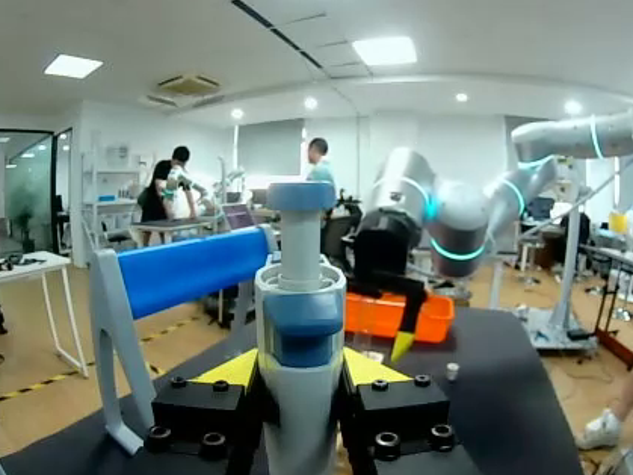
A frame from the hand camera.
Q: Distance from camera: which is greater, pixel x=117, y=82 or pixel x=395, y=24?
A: pixel x=117, y=82
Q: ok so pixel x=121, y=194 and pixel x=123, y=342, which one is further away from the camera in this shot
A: pixel x=121, y=194
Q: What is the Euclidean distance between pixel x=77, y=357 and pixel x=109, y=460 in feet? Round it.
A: 7
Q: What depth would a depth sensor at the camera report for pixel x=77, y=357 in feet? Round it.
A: 5
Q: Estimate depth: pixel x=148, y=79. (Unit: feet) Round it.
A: 11
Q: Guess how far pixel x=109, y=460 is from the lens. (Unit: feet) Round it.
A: 1
